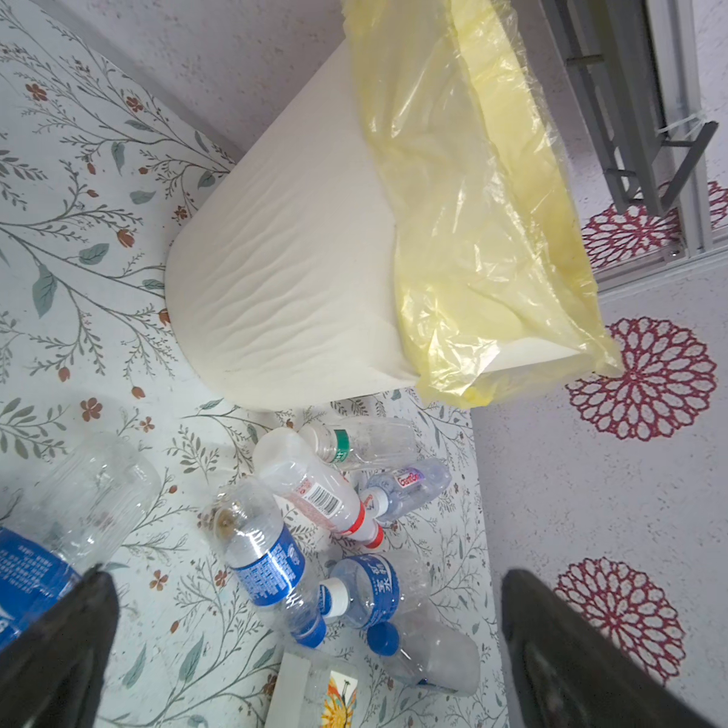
1. Suppose the green label @ (343, 435) and the blue label @ (11, 580) were aligned directly in front of the lens, one behind the other. Which would be hidden, the green label @ (343, 435) or the blue label @ (11, 580)?
The green label
2. With the origin at the blue-labelled bottle @ (258, 547) and x increasing to the right in the image, is the blue label @ (11, 580)'s x coordinate positive or negative?
Negative
3. Which direction, as seen by the camera, would carry the blue label @ (11, 580) toward the green label @ (343, 435) rather than away from it: left or right?
Right
4. If y increases upward from the bottom of the image, is the y of the blue-labelled bottle @ (258, 547) minus the y of the green label @ (343, 435) positive or negative?
Negative
